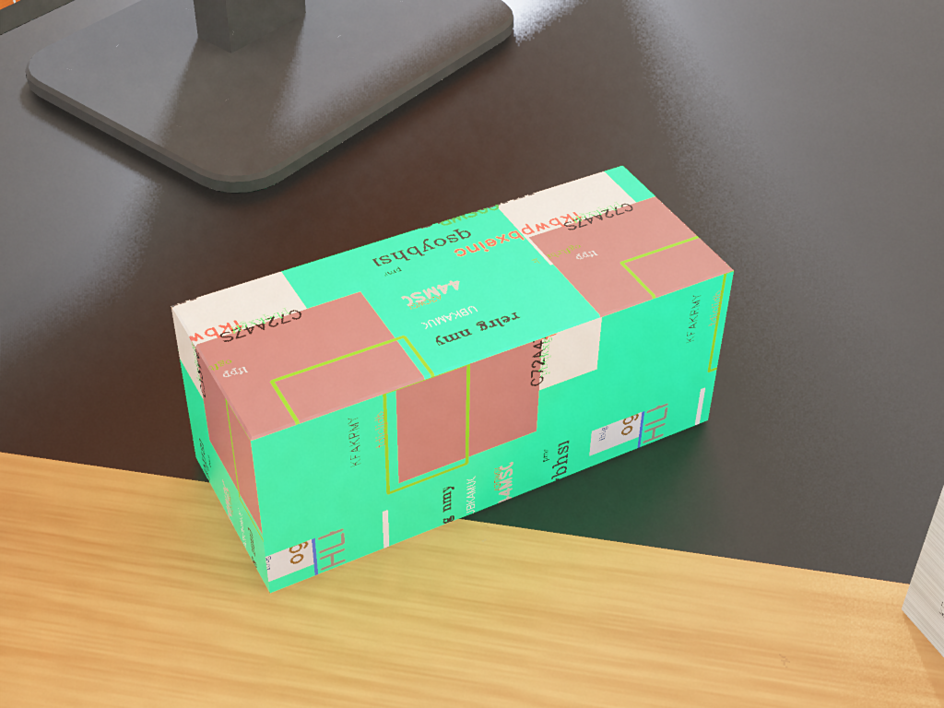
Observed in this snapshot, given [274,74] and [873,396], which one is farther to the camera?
[274,74]

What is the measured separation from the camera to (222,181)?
0.663m

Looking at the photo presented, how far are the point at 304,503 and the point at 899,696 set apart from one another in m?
0.204

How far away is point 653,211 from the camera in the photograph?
1.755ft

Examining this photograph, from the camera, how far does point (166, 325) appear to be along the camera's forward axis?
1.967 ft

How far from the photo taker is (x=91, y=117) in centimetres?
70.2

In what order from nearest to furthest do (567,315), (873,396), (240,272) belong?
(567,315)
(873,396)
(240,272)

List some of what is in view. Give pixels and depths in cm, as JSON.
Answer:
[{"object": "box", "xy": [448, 369], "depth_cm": 47.0}]

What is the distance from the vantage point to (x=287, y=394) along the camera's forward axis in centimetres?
46.0

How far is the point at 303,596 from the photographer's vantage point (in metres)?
0.495

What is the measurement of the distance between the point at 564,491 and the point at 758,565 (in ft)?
0.246

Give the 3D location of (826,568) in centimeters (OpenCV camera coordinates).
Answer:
(12.5, 7.5, 50.8)

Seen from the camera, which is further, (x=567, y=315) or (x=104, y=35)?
(x=104, y=35)

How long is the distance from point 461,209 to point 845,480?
0.221 metres

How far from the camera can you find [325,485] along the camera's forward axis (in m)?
0.475

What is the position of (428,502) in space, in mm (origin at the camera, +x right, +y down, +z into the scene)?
(-15, 52, 507)

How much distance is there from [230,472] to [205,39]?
13.24 inches

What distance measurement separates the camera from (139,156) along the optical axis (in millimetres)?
691
